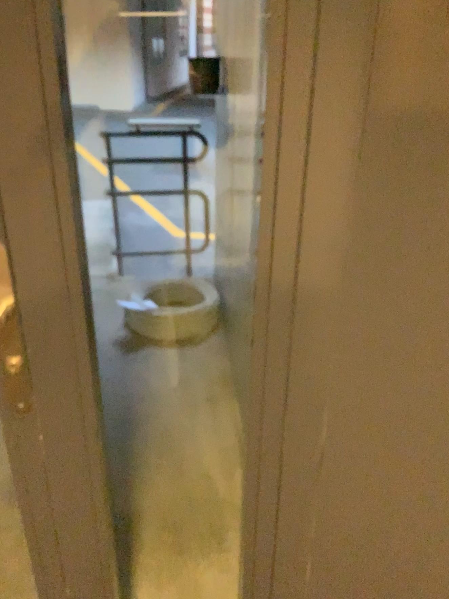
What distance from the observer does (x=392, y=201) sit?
76cm

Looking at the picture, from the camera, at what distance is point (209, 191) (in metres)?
2.25

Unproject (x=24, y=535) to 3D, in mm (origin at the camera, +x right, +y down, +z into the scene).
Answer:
(-374, 439, 1022)

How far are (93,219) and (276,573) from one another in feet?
4.78

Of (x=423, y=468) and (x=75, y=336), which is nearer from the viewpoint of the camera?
(x=75, y=336)

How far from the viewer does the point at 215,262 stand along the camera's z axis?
2605 mm

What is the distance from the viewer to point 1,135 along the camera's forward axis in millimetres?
695

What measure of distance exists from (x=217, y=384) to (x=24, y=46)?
1.92 metres

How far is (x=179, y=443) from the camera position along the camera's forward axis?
2.10 m

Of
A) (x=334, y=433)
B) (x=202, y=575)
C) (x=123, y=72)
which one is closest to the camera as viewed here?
(x=334, y=433)

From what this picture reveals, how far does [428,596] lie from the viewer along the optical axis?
3.85 ft

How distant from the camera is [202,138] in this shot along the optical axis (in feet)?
5.87

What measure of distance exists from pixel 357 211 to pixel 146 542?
1.35 meters

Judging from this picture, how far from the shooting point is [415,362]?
2.93ft

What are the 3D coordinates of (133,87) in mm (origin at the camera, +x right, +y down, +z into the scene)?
(-261, -607, 1569)

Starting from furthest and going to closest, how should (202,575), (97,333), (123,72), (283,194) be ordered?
1. (97,333)
2. (123,72)
3. (202,575)
4. (283,194)

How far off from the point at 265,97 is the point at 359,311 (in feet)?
1.13

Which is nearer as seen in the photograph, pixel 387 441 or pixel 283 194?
pixel 283 194

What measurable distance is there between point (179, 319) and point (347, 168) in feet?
5.27

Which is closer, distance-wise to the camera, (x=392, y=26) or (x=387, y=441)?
(x=392, y=26)

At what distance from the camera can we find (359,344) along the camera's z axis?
2.85 ft

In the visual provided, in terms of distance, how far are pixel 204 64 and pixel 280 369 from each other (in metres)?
1.03

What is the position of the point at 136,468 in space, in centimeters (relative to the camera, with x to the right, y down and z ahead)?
(-32, 61, 198)
